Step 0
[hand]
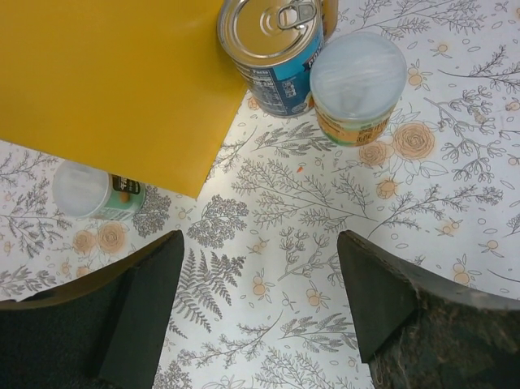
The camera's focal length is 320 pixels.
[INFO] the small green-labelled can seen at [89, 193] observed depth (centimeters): 31.9
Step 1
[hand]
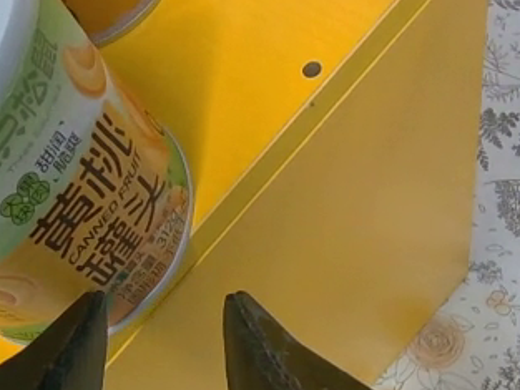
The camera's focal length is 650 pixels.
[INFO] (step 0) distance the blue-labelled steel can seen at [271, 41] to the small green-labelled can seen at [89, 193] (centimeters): 22.8
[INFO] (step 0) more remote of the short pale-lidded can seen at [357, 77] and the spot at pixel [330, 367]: spot at pixel [330, 367]
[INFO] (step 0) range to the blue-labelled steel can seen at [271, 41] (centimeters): 25.4
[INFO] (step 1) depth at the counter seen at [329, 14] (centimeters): 18.3
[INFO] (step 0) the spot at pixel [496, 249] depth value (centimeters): 29.0
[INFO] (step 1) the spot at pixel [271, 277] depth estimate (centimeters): 21.6
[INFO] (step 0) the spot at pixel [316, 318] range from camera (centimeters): 31.8
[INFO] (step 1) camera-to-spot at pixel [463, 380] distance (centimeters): 46.3
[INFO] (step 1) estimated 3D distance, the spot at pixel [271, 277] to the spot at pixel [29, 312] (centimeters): 9.7
